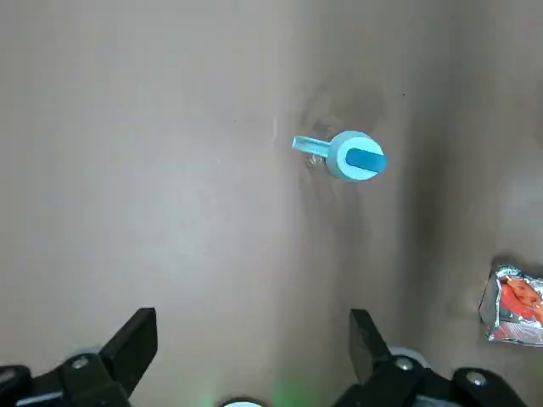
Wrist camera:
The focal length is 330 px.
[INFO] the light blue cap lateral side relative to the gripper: Right.
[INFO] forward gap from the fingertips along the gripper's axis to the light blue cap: 260 millimeters.
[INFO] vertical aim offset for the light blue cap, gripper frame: Up: 82 millimeters.
